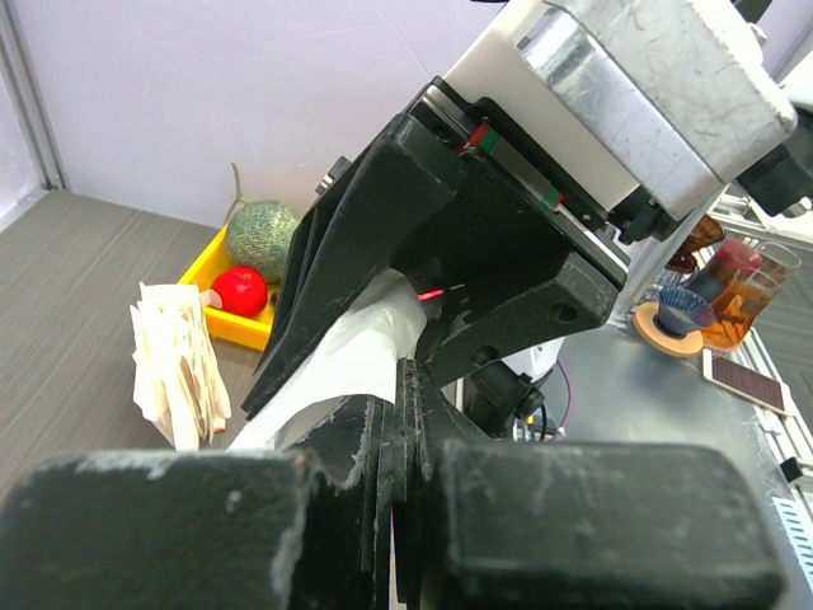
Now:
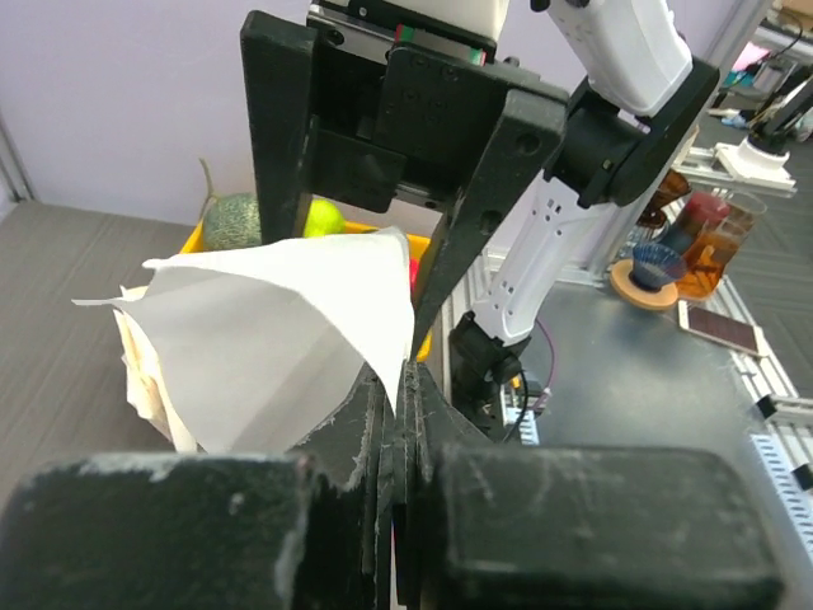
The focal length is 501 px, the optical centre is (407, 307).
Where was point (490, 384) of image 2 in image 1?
[506, 417]
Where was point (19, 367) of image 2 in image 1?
[30, 354]
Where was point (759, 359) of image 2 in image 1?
[784, 417]
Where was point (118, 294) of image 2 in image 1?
[136, 290]
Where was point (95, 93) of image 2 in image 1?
[137, 90]
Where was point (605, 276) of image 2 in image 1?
[628, 317]
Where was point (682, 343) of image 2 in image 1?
[705, 393]
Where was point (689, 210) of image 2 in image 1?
[720, 257]
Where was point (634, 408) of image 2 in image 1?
hidden
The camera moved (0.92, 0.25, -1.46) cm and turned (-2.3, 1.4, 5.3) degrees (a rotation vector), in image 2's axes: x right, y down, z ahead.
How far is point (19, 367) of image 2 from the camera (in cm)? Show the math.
In image 1: (30, 354)
Lens distortion: small
Corrected for the turn = (30, 354) rotated by (2.3, -1.4, -5.3) degrees = (17, 370)
Disparity in y = 370 − 367 = 3 px, too small to triangulate
Depth ≈ 61.3 cm
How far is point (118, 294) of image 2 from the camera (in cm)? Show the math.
In image 1: (136, 290)
Lens distortion: small
Corrected for the turn = (136, 290) rotated by (2.3, -1.4, -5.3) degrees = (118, 296)
Disparity in y = 296 − 294 = 2 px, too small to triangulate
Depth ≈ 71.7 cm
